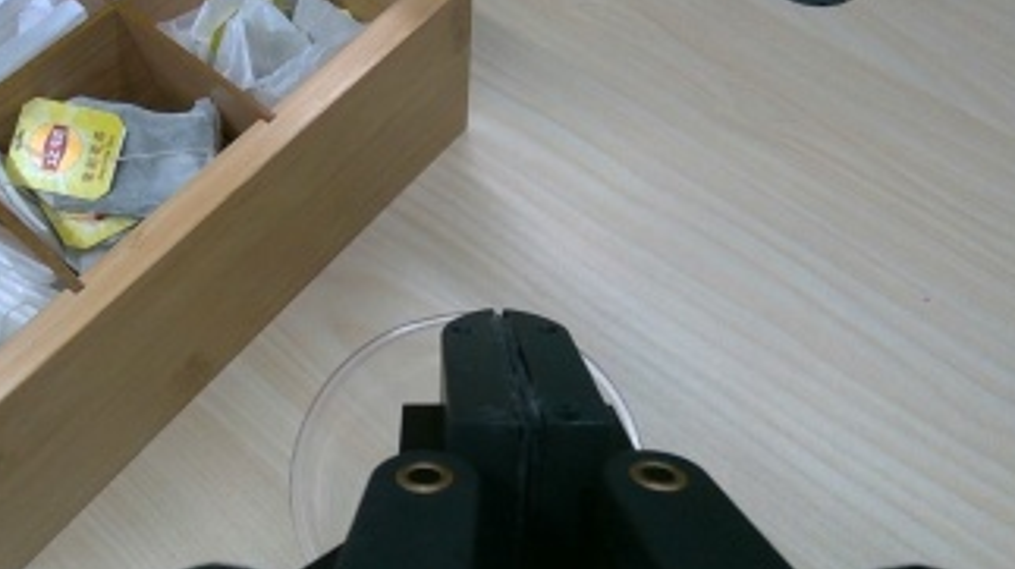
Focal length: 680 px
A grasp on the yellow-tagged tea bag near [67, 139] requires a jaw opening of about 3.1 centimeters.
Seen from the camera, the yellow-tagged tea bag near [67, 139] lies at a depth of 20.7 centimeters.
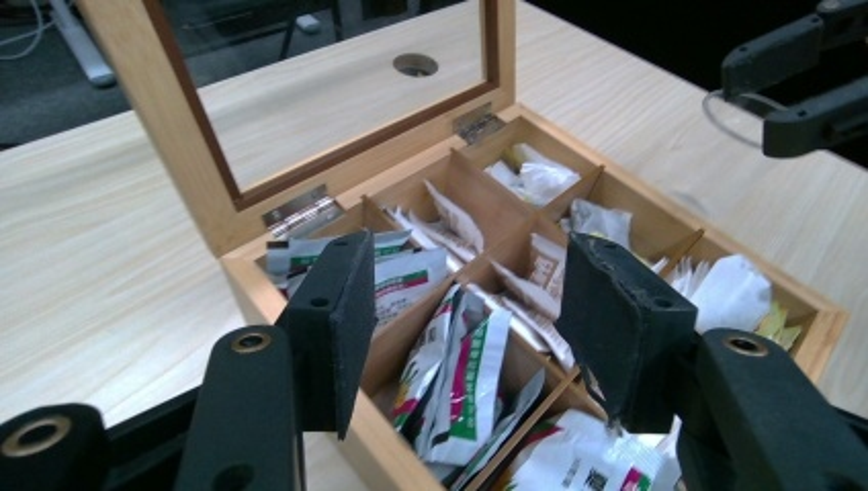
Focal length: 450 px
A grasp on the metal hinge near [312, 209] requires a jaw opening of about 1.8 centimeters.
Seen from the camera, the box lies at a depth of 24.0 centimeters.
